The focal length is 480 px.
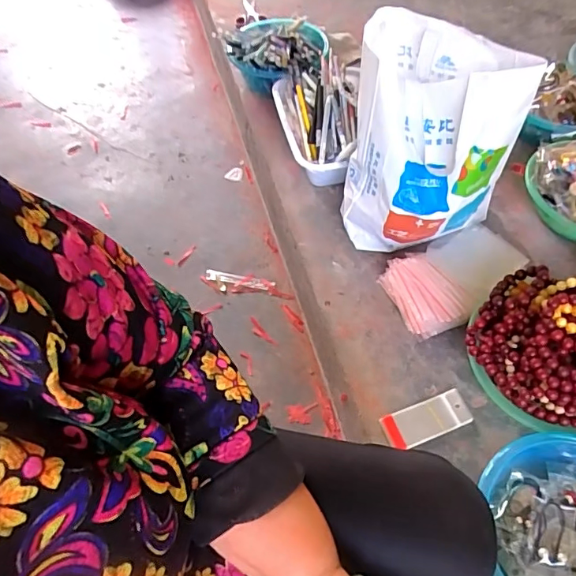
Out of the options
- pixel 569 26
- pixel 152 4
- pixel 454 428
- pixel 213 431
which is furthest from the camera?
pixel 152 4

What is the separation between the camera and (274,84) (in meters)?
1.076

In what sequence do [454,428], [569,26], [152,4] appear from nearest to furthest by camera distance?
[454,428] < [569,26] < [152,4]

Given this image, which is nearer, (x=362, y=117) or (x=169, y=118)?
(x=362, y=117)

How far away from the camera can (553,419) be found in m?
0.594

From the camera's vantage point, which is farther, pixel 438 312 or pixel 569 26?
pixel 569 26

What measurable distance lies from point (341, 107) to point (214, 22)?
28.59 inches

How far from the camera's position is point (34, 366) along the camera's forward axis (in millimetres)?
210

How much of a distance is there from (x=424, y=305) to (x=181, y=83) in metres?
1.221

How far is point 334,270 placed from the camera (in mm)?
836

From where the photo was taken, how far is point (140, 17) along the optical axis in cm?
186.5

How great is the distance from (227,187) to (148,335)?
3.228 feet

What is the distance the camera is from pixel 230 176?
127.1cm

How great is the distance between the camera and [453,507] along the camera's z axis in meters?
0.390

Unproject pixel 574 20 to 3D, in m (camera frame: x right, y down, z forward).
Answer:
(0.760, -0.708, 1.242)

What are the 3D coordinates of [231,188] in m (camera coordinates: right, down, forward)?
(-0.143, -0.256, 1.261)

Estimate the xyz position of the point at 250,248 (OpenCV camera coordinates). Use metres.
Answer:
(-0.085, -0.092, 1.131)

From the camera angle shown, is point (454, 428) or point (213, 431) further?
point (454, 428)

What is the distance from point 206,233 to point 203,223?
0.038 meters

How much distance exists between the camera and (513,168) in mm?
928

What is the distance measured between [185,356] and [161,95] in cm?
140.5

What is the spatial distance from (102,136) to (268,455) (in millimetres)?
1259

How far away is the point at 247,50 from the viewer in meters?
1.113
